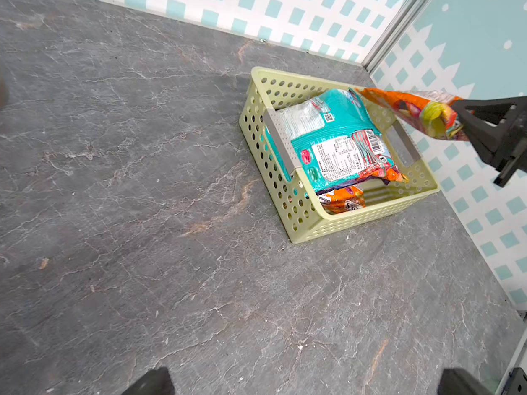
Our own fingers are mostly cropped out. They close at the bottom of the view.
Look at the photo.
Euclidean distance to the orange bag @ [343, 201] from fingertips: 13 inches
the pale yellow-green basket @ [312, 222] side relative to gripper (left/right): right
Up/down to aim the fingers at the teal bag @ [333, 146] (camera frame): up
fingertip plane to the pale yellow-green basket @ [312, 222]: 9 inches
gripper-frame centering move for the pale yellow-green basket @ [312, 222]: 1 inch right and 2 inches down
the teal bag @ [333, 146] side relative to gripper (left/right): right
